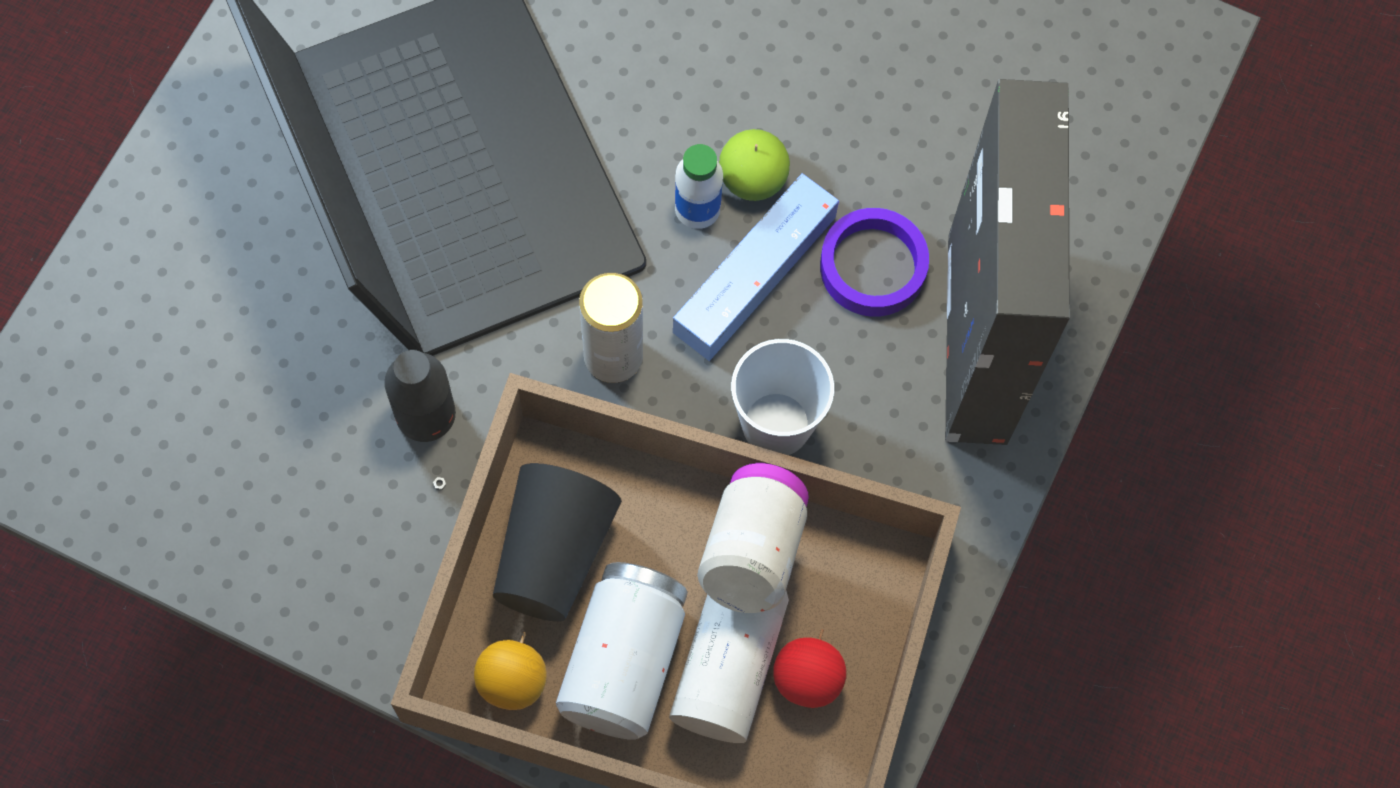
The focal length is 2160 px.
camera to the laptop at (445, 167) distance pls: It's 198 cm away.
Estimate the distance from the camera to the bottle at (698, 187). The camera is 191 cm from the bottle at (698, 187).
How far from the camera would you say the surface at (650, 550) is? It's roughly 187 cm from the lens.
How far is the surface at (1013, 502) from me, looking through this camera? The camera is 190 cm from the surface at (1013, 502).
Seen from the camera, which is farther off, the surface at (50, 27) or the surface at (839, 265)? The farther one is the surface at (50, 27).
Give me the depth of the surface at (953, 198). Its depth is about 200 cm.
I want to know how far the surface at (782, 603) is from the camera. Looks like 181 cm.
